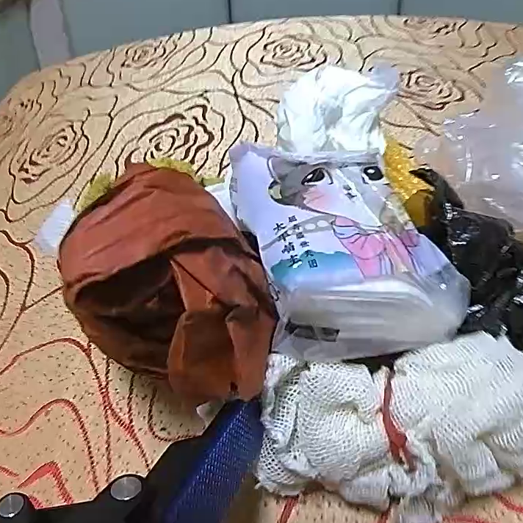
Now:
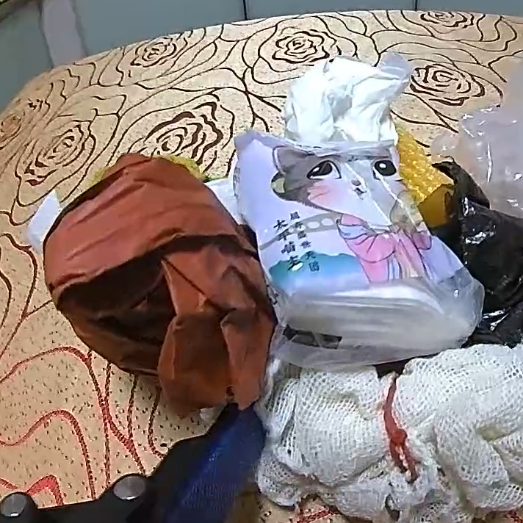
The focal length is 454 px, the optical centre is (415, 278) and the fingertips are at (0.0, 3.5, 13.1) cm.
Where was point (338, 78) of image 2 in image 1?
[330, 87]
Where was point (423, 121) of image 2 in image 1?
[406, 125]
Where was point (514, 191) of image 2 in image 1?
[491, 191]
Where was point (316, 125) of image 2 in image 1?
[308, 133]
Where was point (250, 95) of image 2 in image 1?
[239, 98]
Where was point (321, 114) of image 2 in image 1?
[313, 123]
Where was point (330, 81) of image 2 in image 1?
[321, 91]
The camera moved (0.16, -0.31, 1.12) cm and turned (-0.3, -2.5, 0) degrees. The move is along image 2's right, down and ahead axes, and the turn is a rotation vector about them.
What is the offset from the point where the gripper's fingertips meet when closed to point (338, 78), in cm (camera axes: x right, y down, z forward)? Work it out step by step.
Match in image 1: (330, 87)
Lens distortion: too large to triangulate
Depth: about 14.6 cm
Right of the camera: about -2.7 cm
Down from the camera: about -7.0 cm
From the fingertips = (right, down, depth) - fingertips = (-2.7, -7.0, 14.6) - (0.0, 3.5, 13.1) = (-2.7, -10.5, 1.5) cm
Is that point where the fingertips would close? no
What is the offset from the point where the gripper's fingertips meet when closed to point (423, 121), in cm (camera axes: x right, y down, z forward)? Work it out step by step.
Match in image 1: (406, 125)
Lens distortion: small
Without the rotation = (406, 125) rotated by (0.3, 2.5, 0) degrees = (426, 122)
Shift in x = 426 - 423 = 3 px, too small to triangulate
Depth: about 23.9 cm
Right of the camera: about 0.4 cm
Down from the camera: about -8.6 cm
From the fingertips = (right, down, depth) - fingertips = (0.4, -8.6, 23.9) - (0.0, 3.5, 13.1) = (0.4, -12.1, 10.8) cm
Is that point where the fingertips would close? no
